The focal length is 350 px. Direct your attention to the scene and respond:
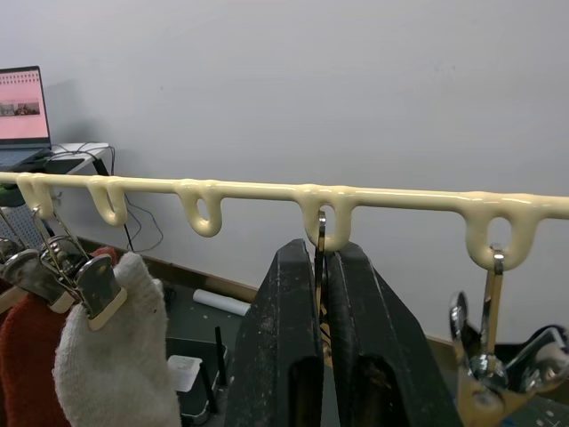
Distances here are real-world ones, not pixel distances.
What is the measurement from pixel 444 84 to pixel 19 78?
1.126 metres

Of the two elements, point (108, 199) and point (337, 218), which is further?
point (108, 199)

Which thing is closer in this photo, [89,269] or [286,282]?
[286,282]

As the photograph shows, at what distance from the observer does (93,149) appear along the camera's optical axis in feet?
3.128

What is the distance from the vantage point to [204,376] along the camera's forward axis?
0.890 m

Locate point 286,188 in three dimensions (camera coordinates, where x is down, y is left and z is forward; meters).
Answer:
(-0.006, 0.000, 0.097)

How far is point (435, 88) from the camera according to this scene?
707mm

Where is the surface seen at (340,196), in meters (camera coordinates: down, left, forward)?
(-0.004, -0.015, 0.092)

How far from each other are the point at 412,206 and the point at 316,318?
0.043 meters

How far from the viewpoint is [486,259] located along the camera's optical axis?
0.288ft

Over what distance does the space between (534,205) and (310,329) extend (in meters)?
0.062

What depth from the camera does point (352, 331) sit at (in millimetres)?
64

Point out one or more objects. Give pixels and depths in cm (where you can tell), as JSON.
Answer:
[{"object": "pale grey-white sock", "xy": [116, 357]}, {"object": "metal clip", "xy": [320, 233], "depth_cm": 9.3}]

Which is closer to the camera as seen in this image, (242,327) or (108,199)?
(242,327)

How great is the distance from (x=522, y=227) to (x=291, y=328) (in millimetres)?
63

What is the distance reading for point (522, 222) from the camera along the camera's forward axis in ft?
0.276

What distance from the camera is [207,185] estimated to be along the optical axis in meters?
0.104

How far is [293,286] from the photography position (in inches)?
2.91
